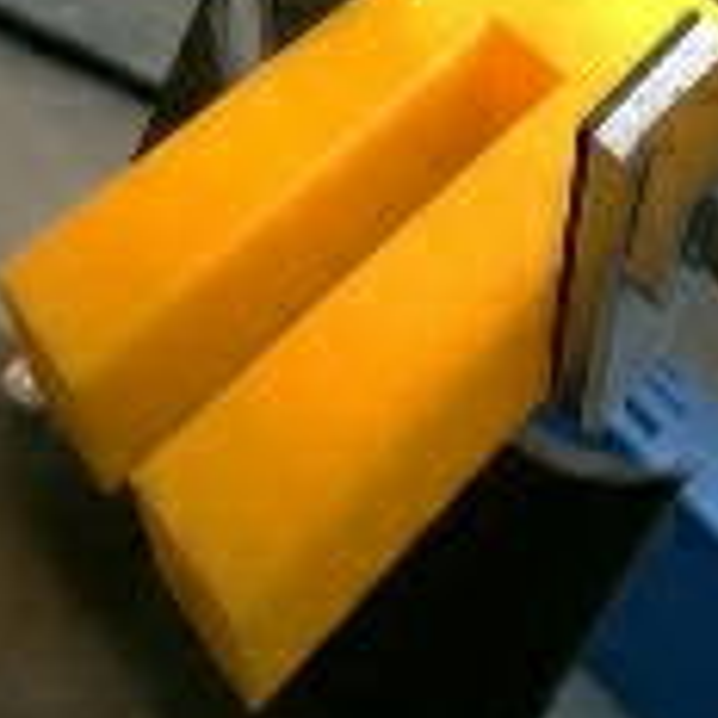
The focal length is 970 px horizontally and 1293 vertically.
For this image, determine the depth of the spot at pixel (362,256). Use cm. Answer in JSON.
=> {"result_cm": 13.5}
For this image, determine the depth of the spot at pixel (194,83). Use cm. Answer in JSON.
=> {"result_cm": 19.9}
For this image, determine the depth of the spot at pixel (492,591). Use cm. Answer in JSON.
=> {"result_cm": 15.9}
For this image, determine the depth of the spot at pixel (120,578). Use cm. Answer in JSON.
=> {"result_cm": 16.9}
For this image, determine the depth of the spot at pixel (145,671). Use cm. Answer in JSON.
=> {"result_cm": 15.7}
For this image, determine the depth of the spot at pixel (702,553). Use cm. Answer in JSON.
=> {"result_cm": 27.5}
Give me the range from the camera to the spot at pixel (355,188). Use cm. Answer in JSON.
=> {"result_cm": 13.1}
